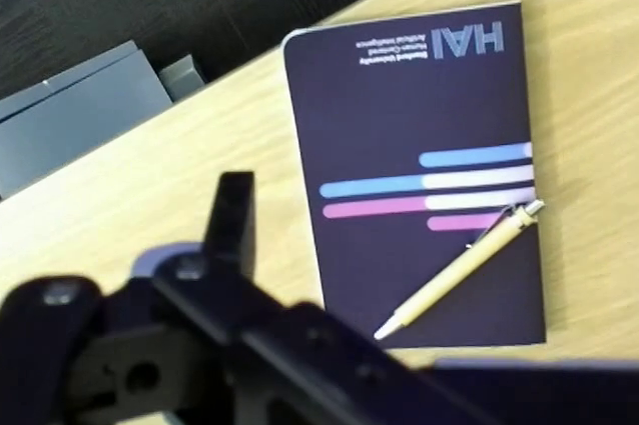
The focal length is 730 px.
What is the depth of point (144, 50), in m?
1.33
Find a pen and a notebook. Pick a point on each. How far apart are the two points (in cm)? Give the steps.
Pen: at (459, 270), depth ≈ 44.7 cm
Notebook: at (392, 116), depth ≈ 43.0 cm
Gap in the image plane ≈ 10.3 cm
Depth gap = 44.7 - 43.0 = 1.7 cm
Straight-line distance = √(gap in the image plane² + depth gap²) = √(10.3² + 1.7²) = 10.4 cm
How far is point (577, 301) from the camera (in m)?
0.46
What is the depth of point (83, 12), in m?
1.33
